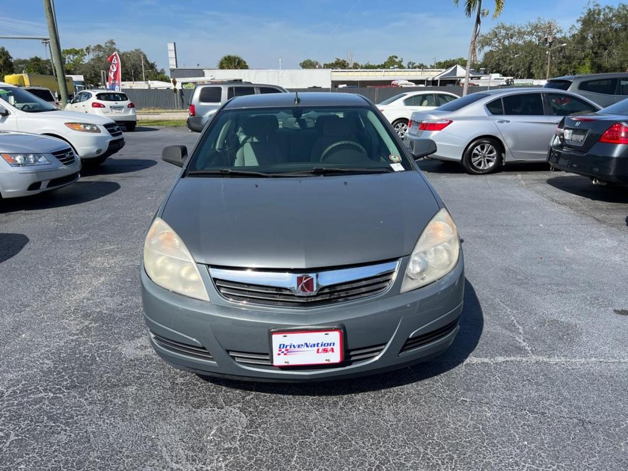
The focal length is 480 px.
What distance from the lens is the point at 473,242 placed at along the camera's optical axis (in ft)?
16.9

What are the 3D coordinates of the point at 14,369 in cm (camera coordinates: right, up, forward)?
(-180, -80, 289)

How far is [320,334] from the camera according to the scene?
219cm

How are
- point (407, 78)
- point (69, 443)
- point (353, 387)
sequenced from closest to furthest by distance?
1. point (69, 443)
2. point (353, 387)
3. point (407, 78)

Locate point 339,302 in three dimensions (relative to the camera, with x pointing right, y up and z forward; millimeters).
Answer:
(120, -316, 2260)

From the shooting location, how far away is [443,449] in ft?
7.30

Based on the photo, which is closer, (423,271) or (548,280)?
(423,271)

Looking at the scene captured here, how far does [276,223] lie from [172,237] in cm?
55

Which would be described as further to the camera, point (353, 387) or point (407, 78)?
point (407, 78)

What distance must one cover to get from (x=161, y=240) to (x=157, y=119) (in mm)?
26531

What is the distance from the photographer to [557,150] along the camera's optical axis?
7105 mm

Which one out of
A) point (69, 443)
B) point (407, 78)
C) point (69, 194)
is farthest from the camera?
point (407, 78)

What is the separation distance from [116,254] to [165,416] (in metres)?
2.84

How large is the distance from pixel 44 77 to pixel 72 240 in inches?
1450

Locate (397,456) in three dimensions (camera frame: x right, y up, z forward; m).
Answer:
(0.38, -1.00, 2.18)

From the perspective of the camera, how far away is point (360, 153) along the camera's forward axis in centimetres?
351

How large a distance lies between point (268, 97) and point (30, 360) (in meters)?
2.74

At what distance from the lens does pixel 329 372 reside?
2.29 meters

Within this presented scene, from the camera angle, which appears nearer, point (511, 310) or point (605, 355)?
point (605, 355)

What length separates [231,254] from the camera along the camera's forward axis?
7.66 ft

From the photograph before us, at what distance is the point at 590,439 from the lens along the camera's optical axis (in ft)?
7.41

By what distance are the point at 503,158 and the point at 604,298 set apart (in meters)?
5.65

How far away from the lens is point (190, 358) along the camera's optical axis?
2.38m
